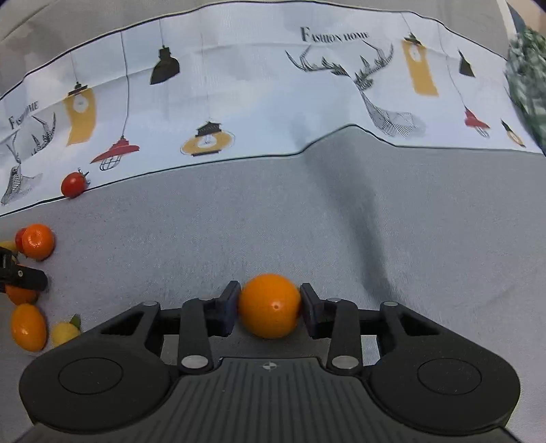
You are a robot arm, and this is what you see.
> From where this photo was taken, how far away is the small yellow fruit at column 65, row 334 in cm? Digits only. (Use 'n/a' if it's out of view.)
12.8
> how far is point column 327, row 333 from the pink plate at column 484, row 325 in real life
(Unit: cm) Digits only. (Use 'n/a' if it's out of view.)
n/a
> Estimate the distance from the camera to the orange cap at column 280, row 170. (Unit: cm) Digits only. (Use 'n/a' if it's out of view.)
n/a
